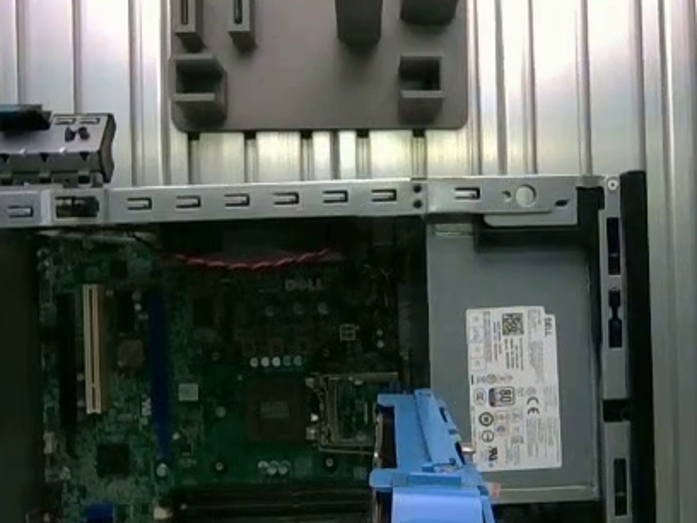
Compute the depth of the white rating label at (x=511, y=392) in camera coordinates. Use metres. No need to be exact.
~0.31 metres

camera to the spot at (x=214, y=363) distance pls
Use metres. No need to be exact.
~0.46 metres

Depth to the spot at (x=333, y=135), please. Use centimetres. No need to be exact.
~48 centimetres

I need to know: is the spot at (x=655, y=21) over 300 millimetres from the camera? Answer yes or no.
Yes

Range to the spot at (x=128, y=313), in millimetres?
~459 millimetres

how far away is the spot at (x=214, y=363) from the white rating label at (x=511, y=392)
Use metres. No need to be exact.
~0.22 metres

